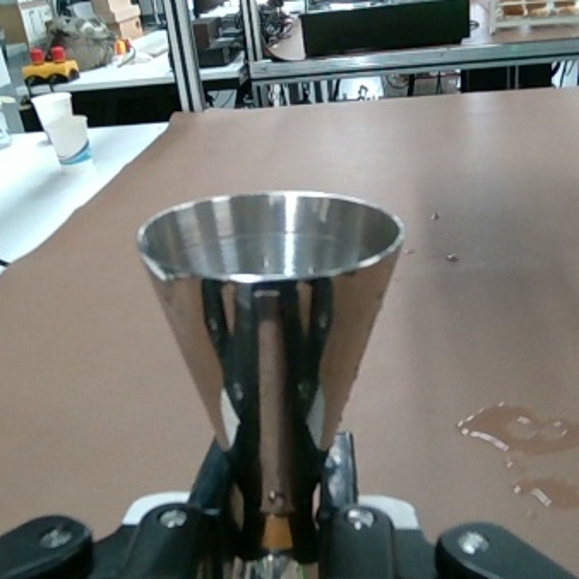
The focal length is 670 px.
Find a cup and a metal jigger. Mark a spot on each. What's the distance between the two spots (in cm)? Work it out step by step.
Cup: pixel (69, 136), depth: about 112.1 cm
Metal jigger: pixel (271, 278), depth: about 10.0 cm
Offset across the image: about 46.1 cm
Depth offset = 112.1 - 10.0 = 102.1 cm
Distance = sqrt(offset across the image^2 + depth offset^2) = sqrt(46.1^2 + 102.1^2) = 112.0 cm
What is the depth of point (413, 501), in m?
0.389
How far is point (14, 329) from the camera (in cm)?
62.2
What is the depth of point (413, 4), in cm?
185.0
